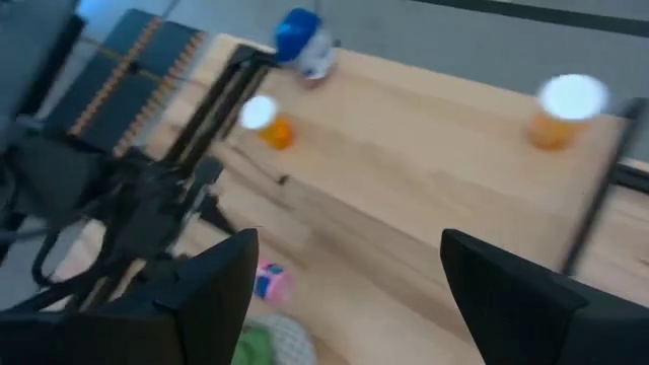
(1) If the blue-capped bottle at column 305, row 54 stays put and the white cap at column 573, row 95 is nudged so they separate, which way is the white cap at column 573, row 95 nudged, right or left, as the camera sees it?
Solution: right
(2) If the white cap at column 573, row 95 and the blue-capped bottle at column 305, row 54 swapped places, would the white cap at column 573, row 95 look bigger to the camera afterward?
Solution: no
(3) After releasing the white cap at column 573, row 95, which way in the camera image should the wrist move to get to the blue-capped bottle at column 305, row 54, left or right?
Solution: left
